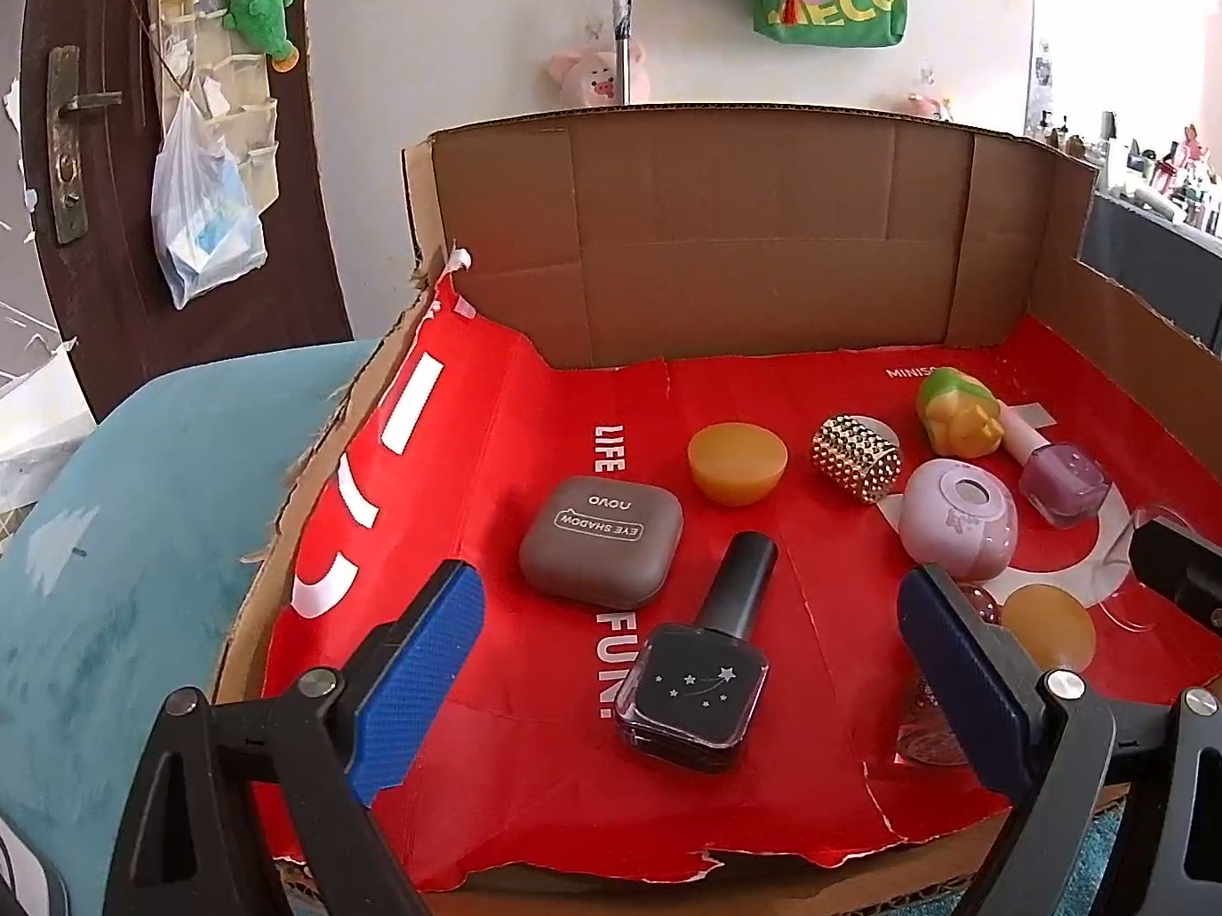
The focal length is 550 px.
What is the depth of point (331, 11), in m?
0.741
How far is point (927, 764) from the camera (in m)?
0.116
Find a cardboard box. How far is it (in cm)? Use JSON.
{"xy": [640, 232], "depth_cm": 25.7}
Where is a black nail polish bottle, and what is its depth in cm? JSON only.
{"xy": [684, 704], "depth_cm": 12.1}
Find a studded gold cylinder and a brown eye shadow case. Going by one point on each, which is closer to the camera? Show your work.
Studded gold cylinder: pixel (852, 456), depth ≈ 20.1 cm
Brown eye shadow case: pixel (601, 545), depth ≈ 16.7 cm
Comparison: 16.7 < 20.1
Answer: brown eye shadow case
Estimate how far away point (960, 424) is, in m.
0.214
